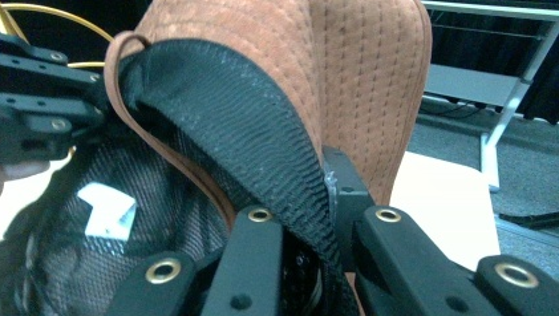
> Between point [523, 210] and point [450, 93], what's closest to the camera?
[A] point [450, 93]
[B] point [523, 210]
B
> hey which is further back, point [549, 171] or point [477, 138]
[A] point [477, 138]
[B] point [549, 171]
A
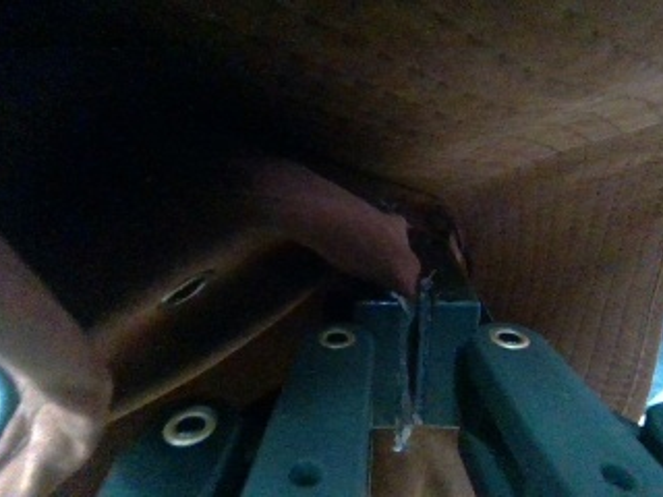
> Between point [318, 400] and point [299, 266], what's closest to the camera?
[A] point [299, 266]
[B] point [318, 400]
B
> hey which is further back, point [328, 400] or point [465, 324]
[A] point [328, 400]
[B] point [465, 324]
B
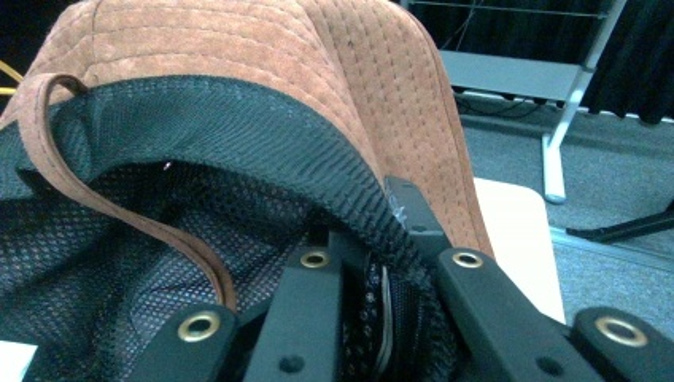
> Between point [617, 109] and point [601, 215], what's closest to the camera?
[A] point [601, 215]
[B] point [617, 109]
A
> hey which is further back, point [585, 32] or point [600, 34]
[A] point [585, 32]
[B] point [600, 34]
A
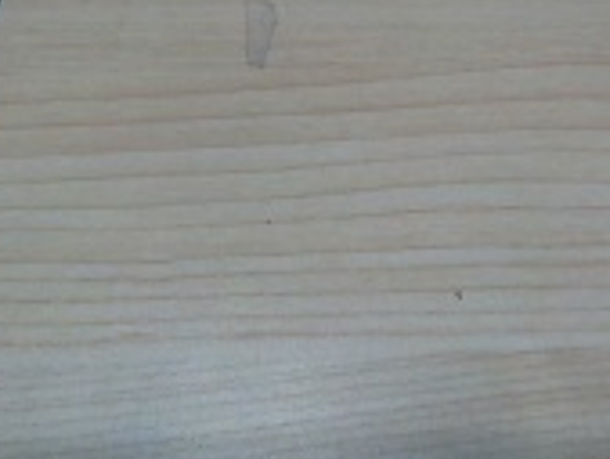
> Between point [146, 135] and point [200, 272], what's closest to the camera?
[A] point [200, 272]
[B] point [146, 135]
A
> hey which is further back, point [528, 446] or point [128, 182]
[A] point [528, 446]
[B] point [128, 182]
B
